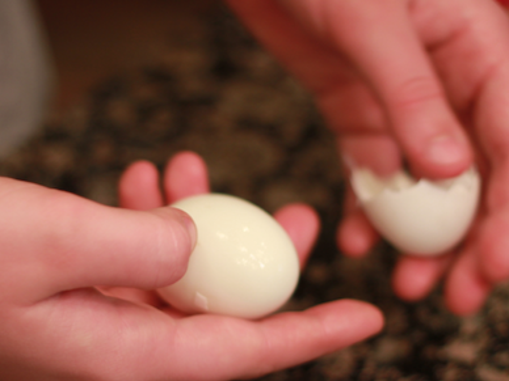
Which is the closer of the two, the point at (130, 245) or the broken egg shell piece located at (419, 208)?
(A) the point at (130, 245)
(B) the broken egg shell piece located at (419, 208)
(A)
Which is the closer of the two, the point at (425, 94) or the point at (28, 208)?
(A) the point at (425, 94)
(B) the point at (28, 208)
(B)
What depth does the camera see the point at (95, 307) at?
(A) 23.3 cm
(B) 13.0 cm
(A)
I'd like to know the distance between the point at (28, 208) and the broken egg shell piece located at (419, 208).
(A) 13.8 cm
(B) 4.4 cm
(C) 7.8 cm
(A)
